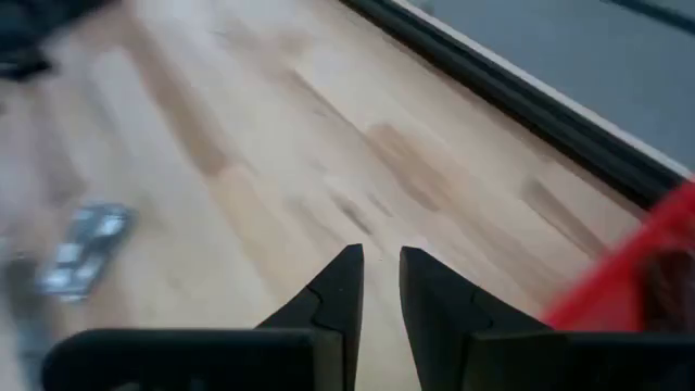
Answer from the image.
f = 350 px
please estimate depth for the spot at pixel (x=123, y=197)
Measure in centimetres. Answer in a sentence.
The estimated depth of the spot at pixel (x=123, y=197) from the camera is 31.6 cm.
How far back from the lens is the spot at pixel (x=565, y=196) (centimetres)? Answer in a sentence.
Along the camera's viewing axis, the spot at pixel (x=565, y=196) is 24.2 cm out.
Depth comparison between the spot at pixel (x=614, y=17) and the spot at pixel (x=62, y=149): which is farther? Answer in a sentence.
Of the spot at pixel (x=614, y=17) and the spot at pixel (x=62, y=149), the one farther from the camera is the spot at pixel (x=614, y=17).
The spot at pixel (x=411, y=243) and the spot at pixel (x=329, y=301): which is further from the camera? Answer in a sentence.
Of the two, the spot at pixel (x=411, y=243) and the spot at pixel (x=329, y=301), the farther is the spot at pixel (x=411, y=243).
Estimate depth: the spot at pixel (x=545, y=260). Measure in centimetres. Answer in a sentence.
The image puts the spot at pixel (x=545, y=260) at a depth of 22.5 cm.
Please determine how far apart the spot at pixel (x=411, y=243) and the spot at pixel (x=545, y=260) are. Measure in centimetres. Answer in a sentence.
The distance from the spot at pixel (x=411, y=243) to the spot at pixel (x=545, y=260) is 8.6 cm.
